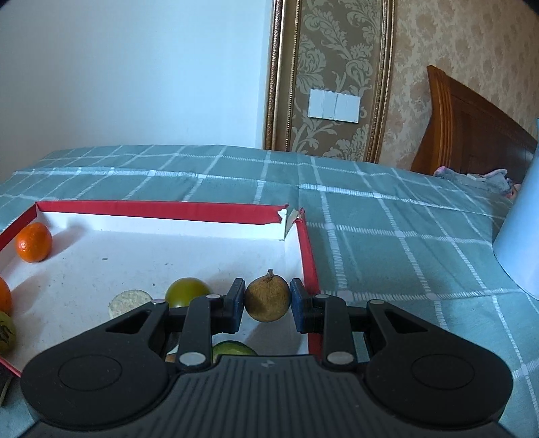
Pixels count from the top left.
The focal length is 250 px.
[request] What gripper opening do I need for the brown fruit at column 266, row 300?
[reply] 2.6 cm
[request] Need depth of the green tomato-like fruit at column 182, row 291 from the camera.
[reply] 14.1 cm
